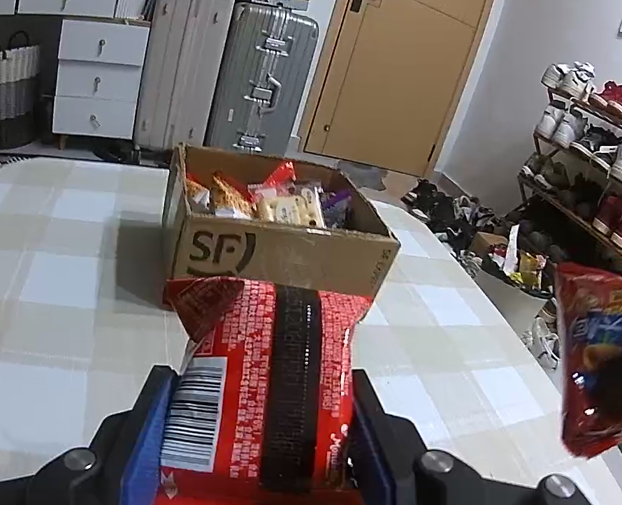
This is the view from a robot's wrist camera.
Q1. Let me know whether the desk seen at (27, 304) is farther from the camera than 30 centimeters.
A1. Yes.

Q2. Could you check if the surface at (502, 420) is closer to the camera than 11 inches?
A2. No.

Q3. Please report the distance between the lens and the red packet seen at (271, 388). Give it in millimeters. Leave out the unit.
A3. 101

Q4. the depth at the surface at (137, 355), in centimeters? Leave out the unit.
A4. 39.8

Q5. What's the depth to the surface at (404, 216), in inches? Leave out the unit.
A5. 36.7

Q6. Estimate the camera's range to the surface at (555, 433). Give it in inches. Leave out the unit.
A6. 18.7

